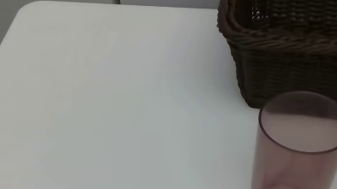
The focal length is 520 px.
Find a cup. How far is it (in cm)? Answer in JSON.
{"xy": [300, 155], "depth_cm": 34.2}
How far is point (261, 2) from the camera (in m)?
0.564
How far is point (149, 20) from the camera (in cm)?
59.1
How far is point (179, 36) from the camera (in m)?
0.569
